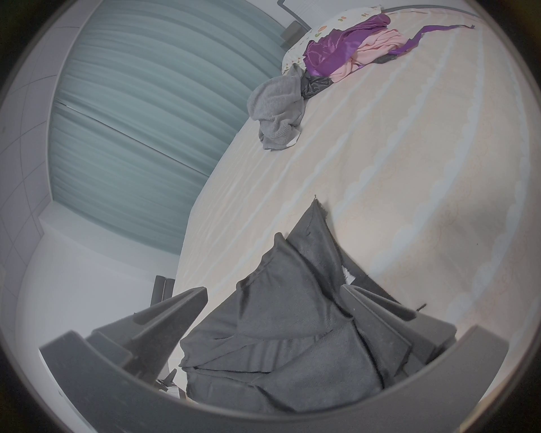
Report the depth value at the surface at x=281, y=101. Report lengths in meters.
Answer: About 0.295 m
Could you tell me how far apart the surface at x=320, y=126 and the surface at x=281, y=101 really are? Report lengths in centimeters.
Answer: About 13.4 cm
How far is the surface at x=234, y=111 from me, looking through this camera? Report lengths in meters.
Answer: About 1.175 m
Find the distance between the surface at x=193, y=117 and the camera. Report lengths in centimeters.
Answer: About 110.1 cm
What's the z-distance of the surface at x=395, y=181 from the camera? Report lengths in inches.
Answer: About 4.6 in
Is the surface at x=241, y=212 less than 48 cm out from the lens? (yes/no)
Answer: Yes
